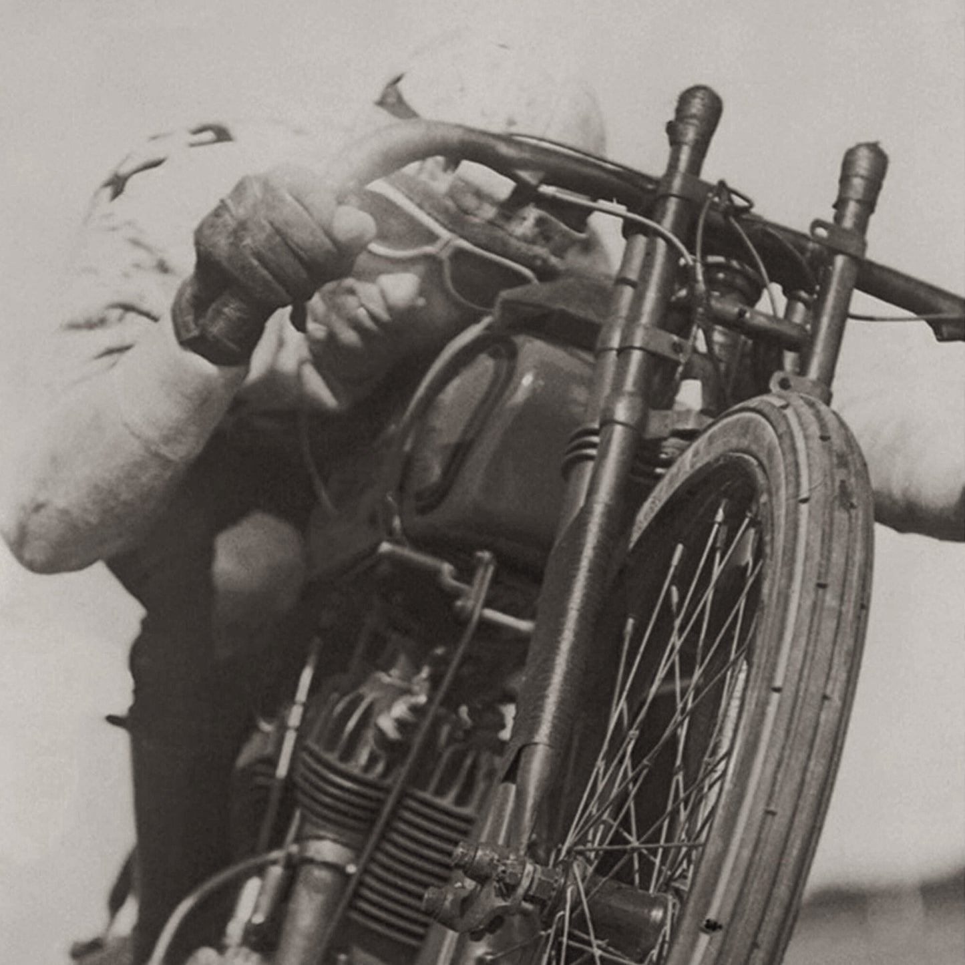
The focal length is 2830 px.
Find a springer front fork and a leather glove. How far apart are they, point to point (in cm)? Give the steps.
Springer front fork: pixel (609, 485), depth ≈ 233.6 cm
Leather glove: pixel (264, 258), depth ≈ 235.3 cm
Offset in the image plane ≈ 34.3 cm
Depth offset = 235.3 − 233.6 = 1.7 cm
Total distance = √(offset in the image plane² + depth offset²) = √(34.3² + 1.7²) = 34.3 cm
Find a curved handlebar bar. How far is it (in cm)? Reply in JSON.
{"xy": [620, 192], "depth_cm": 248.9}
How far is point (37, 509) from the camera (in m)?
2.69
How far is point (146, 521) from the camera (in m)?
2.69
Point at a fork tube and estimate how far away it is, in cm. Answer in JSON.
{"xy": [600, 492], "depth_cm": 233.4}
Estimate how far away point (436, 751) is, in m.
2.57
